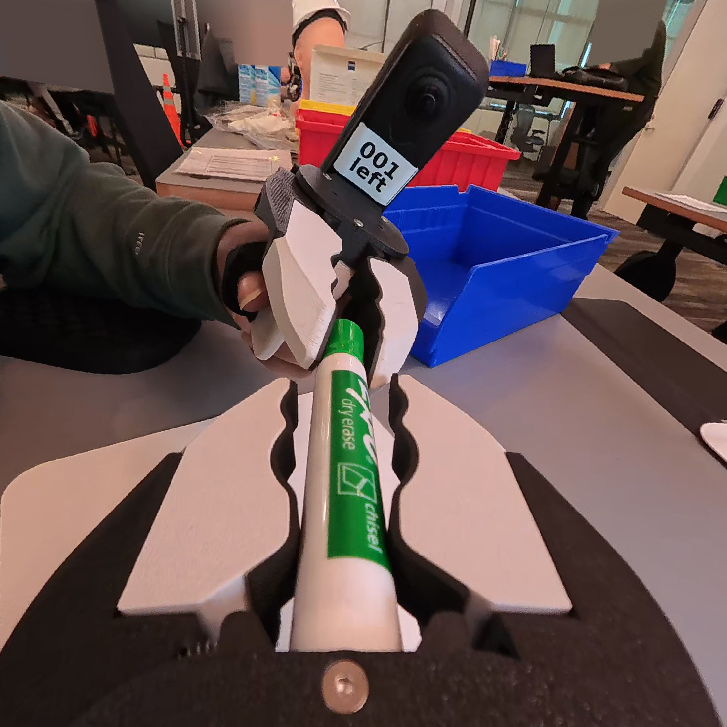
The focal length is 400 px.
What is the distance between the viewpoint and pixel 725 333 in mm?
2003

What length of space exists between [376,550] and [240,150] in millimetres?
1065

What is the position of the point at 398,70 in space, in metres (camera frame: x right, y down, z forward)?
(0.015, -0.130, 0.198)

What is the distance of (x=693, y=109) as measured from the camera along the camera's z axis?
4457 mm

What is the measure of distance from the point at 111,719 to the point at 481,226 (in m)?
0.64

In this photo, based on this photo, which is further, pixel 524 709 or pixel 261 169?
pixel 261 169

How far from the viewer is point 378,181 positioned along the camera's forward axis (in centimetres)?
24.1

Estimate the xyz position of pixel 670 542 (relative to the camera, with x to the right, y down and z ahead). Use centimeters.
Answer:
(19.2, 11.5, 24.8)

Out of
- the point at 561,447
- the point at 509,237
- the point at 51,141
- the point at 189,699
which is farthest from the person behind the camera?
the point at 509,237

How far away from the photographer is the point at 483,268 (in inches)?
12.46

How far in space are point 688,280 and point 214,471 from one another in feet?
14.45

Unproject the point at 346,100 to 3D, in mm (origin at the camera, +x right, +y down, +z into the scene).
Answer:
(-61, -817, 1365)

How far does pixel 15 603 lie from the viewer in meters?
0.16

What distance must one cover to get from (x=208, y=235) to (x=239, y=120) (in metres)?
1.12

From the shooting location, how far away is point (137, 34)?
4465mm

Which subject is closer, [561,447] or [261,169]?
[561,447]

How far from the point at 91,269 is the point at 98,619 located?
0.36 meters

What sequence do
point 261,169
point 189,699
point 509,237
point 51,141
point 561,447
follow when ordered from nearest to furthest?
point 189,699 < point 561,447 < point 51,141 < point 509,237 < point 261,169

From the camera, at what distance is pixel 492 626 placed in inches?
2.32

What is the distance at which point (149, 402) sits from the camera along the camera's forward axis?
0.28m

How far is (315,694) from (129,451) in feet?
0.79

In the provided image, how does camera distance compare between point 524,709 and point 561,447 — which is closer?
point 524,709

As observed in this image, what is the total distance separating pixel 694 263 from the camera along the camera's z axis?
4045mm
